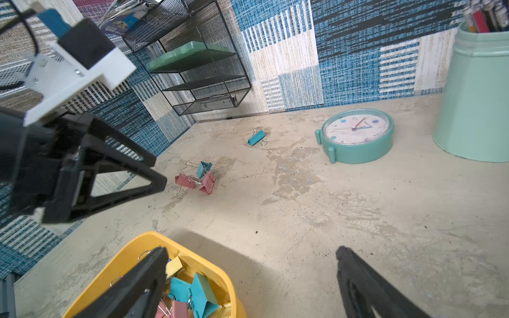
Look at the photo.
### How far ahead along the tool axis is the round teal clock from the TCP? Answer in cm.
around 26.1 centimeters

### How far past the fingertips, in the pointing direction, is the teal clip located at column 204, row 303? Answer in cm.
around 5.8 centimeters

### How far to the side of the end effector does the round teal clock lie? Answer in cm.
right 19.4 centimeters

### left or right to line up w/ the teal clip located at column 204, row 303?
left

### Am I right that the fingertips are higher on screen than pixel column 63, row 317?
yes

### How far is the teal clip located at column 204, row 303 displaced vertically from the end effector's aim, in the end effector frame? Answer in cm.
down 15.7 centimeters

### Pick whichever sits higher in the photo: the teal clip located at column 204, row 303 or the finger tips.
the finger tips

